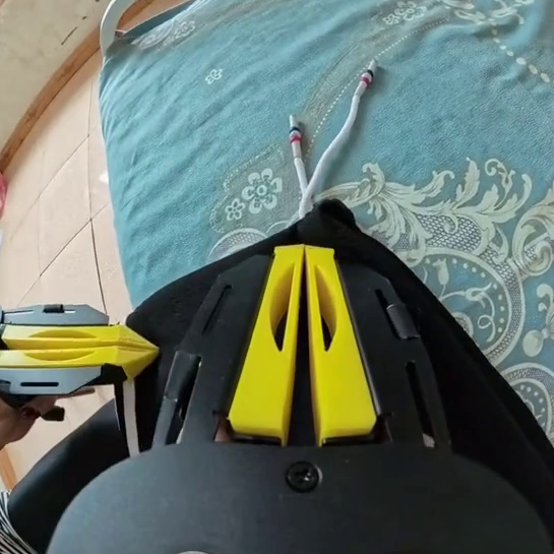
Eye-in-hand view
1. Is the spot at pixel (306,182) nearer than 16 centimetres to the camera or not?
No.
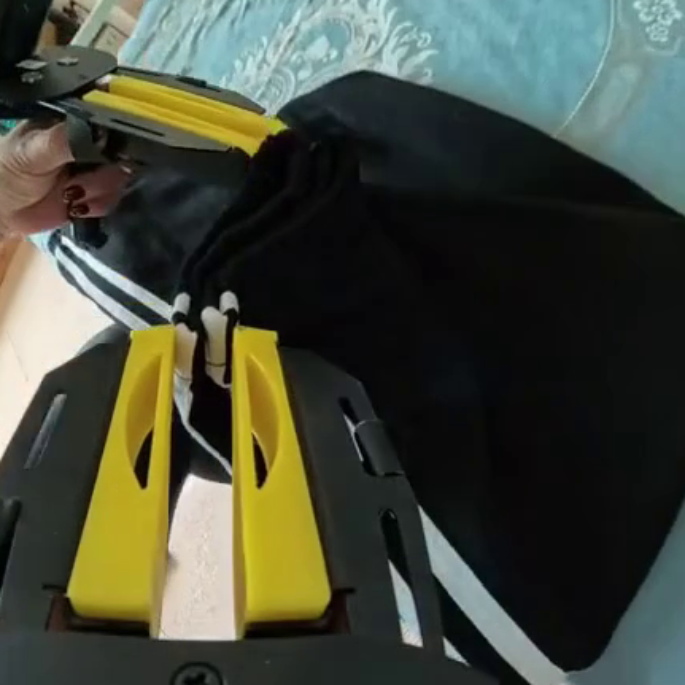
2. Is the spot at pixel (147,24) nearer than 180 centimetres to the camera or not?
Yes.
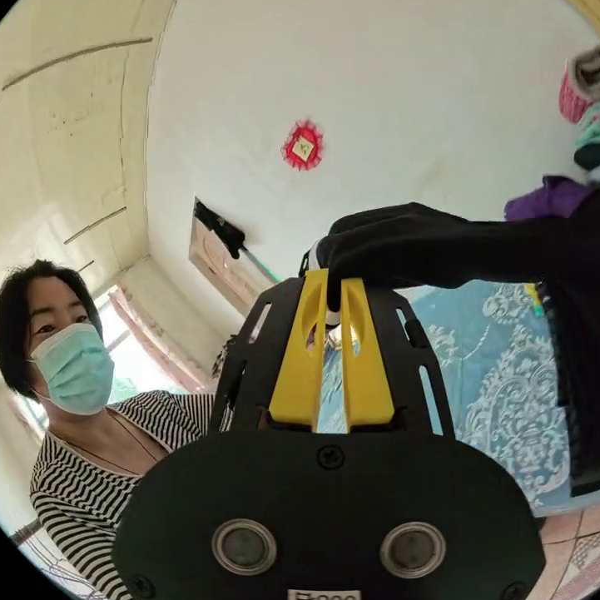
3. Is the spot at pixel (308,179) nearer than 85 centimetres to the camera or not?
No.
